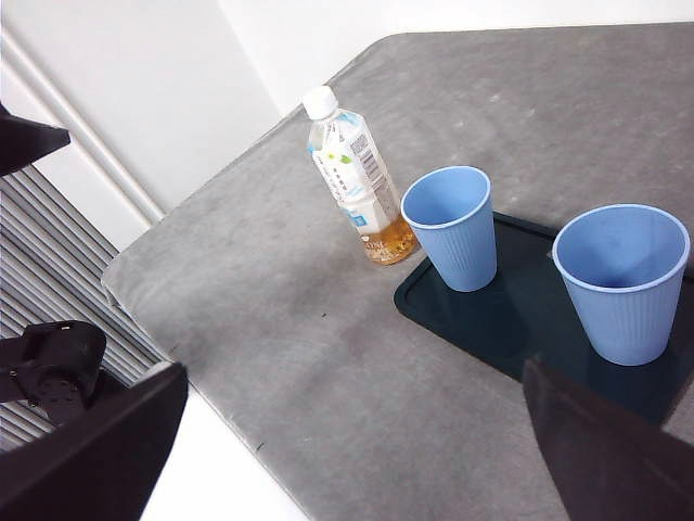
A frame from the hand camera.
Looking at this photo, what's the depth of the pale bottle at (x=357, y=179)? About 49.5 cm.
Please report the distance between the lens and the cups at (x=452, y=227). 42.0 cm, roughly.
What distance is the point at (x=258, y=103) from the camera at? Around 141.8 cm.
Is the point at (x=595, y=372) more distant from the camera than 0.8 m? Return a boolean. False
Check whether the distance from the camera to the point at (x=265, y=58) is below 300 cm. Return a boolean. True
